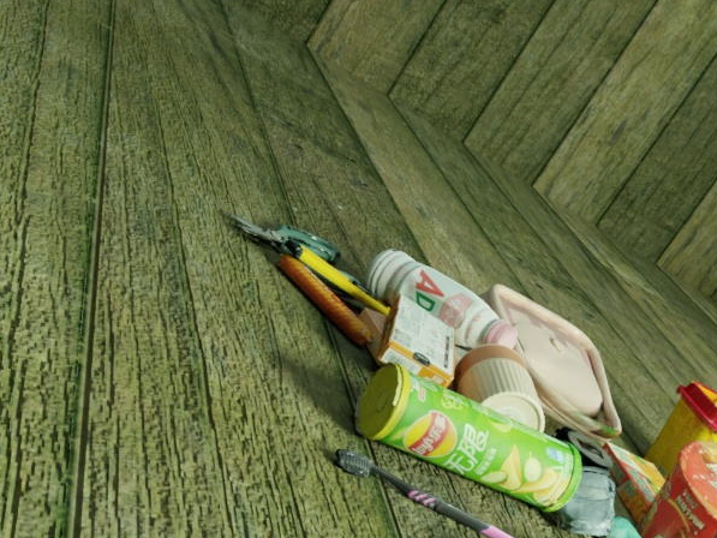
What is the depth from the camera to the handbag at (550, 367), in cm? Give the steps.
Edge pixels: (518, 292), (596, 437)
Actual span across the view ≈ 19.6 cm
Span in pixels = √((596 − 518)² + (437 − 292)²) = 165 px
Focal length ≈ 1100 px
Depth = focal length × actual span / span in pixels = 1100 × 19.6 / 165 = 130.7 cm
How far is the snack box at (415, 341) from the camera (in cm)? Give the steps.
Edge pixels: (383, 332), (456, 360)
Actual span across the view ≈ 8.2 cm
Span in pixels = √((456 − 383)² + (360 − 332)²) = 78 px
Depth = focal length × actual span / span in pixels = 1100 × 8.2 / 78 = 115.6 cm
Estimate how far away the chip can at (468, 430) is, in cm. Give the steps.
Edge pixels: (362, 392), (579, 482)
Actual span across the view ≈ 21.5 cm
Span in pixels = √((579 − 362)² + (482 − 392)²) = 235 px
Depth = focal length × actual span / span in pixels = 1100 × 21.5 / 235 = 100.6 cm
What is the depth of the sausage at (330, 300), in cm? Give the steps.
Edge pixels: (281, 256), (369, 343)
Actual span across the view ≈ 13.2 cm
Span in pixels = √((369 − 281)² + (343 − 256)²) = 124 px
Depth = focal length × actual span / span in pixels = 1100 × 13.2 / 124 = 117.1 cm
